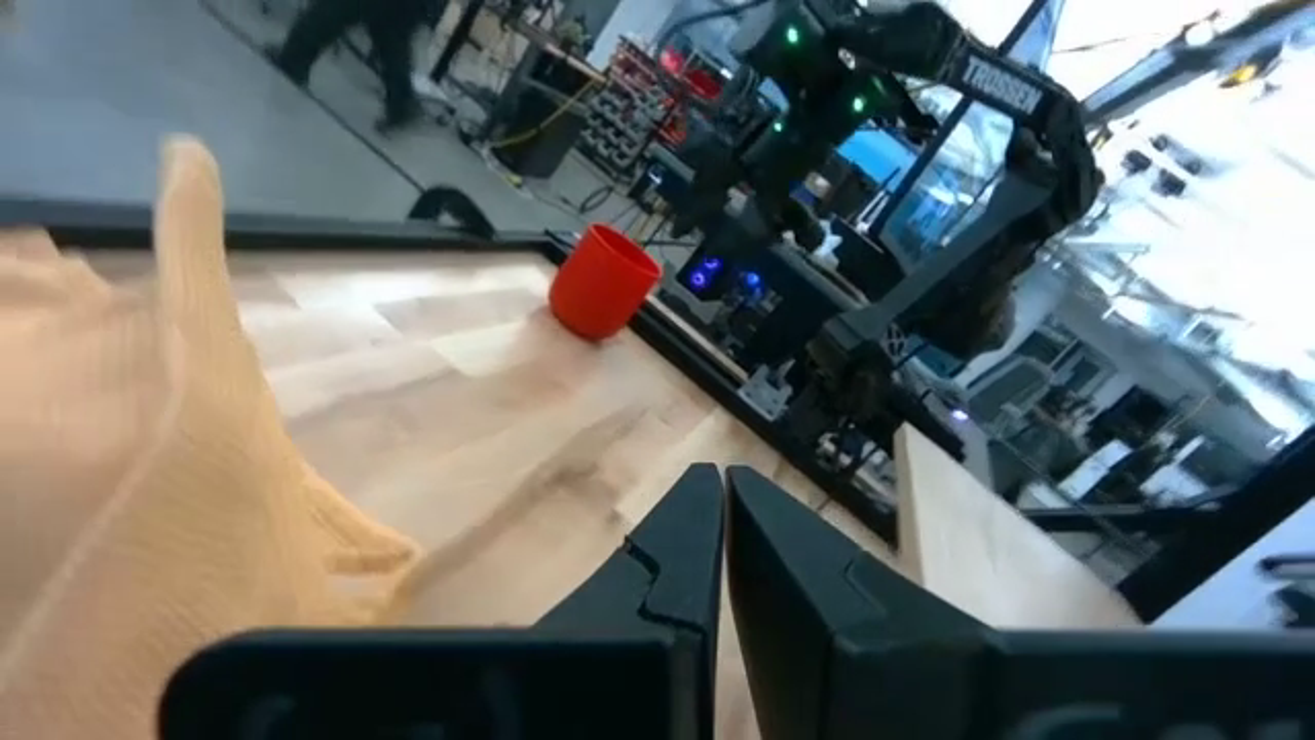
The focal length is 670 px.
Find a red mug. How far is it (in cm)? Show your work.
Pixel: (605, 280)
Edge pixels: (567, 261), (638, 310)
Apparent size = √((638 − 567)² + (310 − 261)²) = 86 px
Real size ≈ 8.2 cm
Depth = focal length × real size ÷ apparent size = 670 × 8.2 ÷ 86 = 63.9 cm
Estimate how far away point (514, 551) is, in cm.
34.9
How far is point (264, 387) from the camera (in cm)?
20.6
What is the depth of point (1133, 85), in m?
2.616
